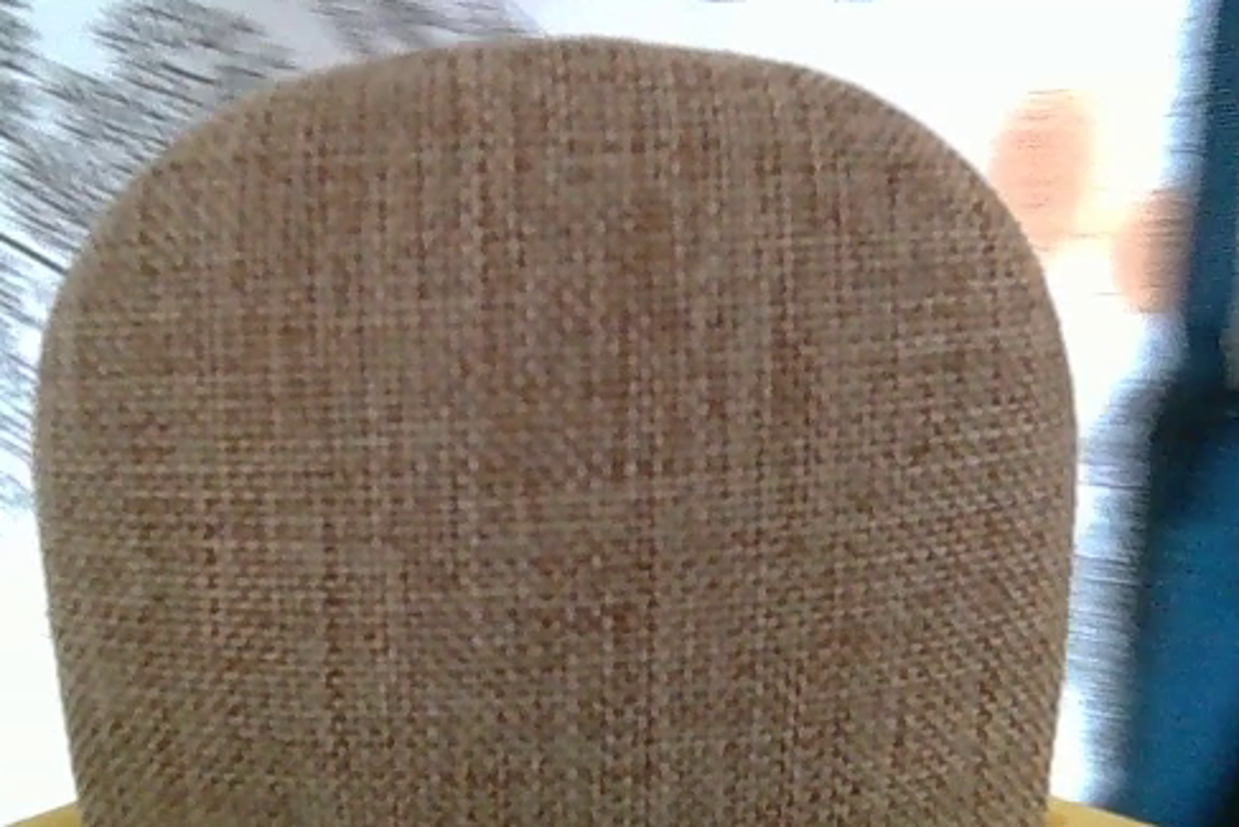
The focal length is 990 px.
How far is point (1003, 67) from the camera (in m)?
0.189
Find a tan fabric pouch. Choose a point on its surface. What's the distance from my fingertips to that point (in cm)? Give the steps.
Where the fingertips would meet: at (567, 820), depth ~ 9.4 cm
Tan fabric pouch: at (553, 558), depth ~ 5.6 cm
Ahead = object depth - fingertip depth = 5.6 - 9.4 = -3.8 cm
Right of the fingertips ~ -0.2 cm
Down from the fingertips ~ -2.9 cm
Total distance = sqrt(ahead**2 + right**2 + down**2) = sqrt((-3.8)**2 + (-0.2)**2 + (-2.9)**2) = 4.8 cm
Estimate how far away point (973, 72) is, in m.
0.186
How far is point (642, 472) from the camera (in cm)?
5.6
